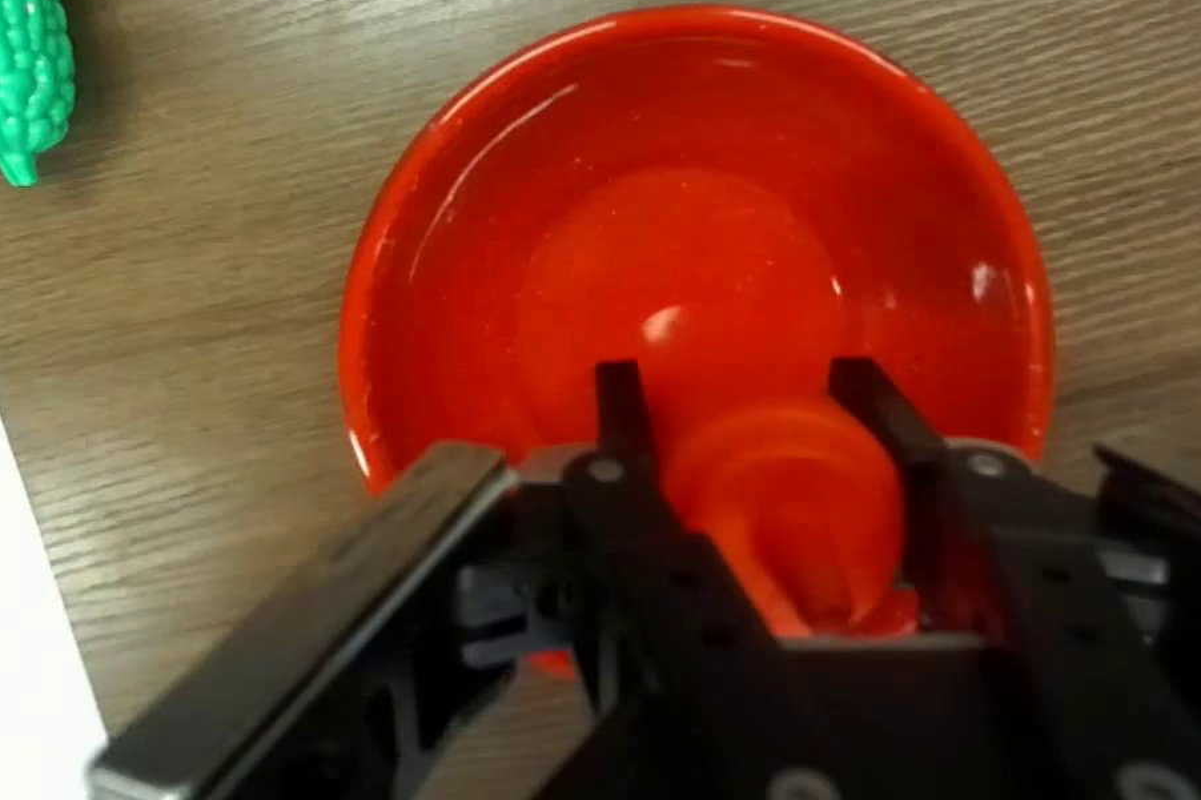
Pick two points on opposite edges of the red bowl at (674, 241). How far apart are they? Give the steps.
Physical size: about 15.0 cm
Opposite edges: (353, 259), (1027, 222)
Size in the image = sqrt((1027 - 353)^2 + (259 - 222)^2) = 675 px
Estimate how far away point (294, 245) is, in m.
0.279
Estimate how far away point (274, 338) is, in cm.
28.4
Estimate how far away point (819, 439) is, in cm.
13.7
